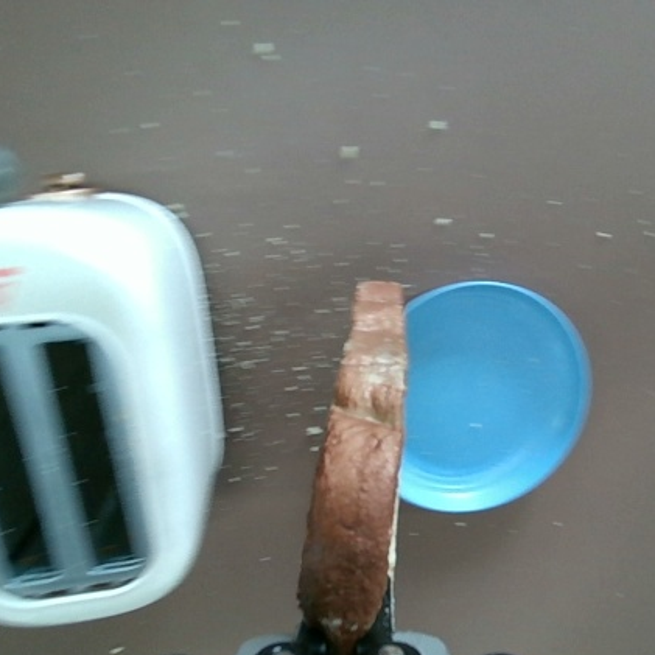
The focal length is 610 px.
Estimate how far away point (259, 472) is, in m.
0.494
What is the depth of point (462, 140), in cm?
44.6
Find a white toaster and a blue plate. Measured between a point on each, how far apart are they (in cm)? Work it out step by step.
White toaster: at (56, 423), depth ≈ 30.0 cm
Blue plate: at (498, 380), depth ≈ 50.6 cm
Offset across the image ≈ 25.9 cm
Depth offset = 50.6 − 30.0 = 20.6 cm
Total distance = √(offset across the image² + depth offset²) = √(25.9² + 20.6²) = 33.1 cm
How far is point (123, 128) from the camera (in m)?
0.400
